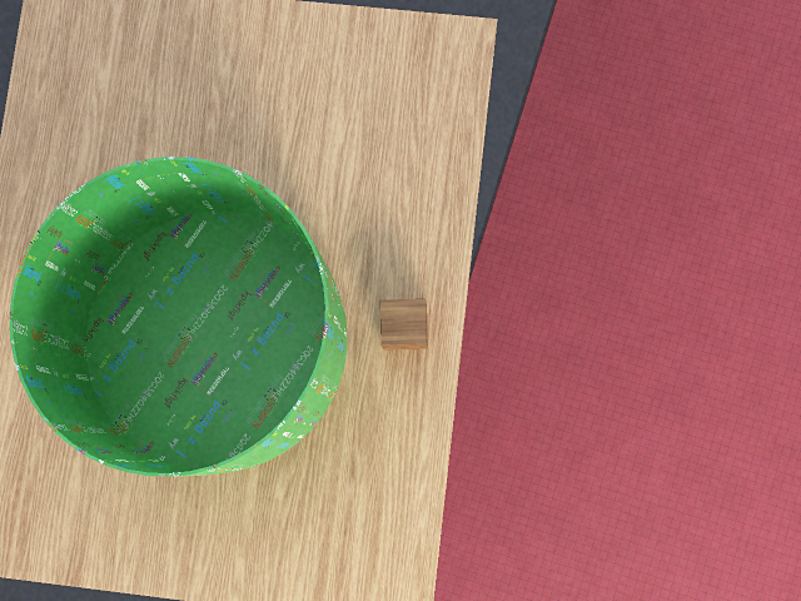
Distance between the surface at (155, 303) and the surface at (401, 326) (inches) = 8.4
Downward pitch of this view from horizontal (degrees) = 81
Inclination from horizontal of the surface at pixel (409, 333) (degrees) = 0
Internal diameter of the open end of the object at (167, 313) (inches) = 8.8
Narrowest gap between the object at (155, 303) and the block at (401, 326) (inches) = 1.1
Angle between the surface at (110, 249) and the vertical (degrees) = 2
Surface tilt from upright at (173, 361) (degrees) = 90
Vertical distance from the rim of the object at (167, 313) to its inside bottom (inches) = 6.3
